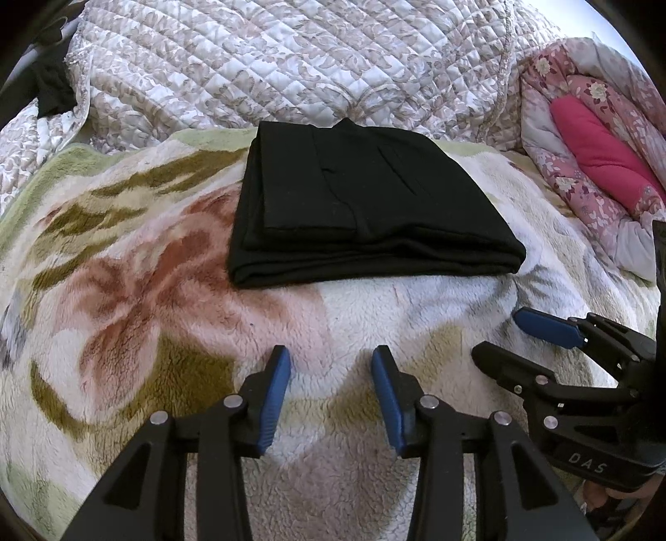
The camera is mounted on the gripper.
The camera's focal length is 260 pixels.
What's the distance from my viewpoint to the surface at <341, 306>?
Approximately 5.6 inches.

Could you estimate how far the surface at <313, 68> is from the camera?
Approximately 11.1 inches.

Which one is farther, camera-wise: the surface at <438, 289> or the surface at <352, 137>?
The surface at <352, 137>.

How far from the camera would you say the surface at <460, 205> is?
Approximately 6.9 inches.

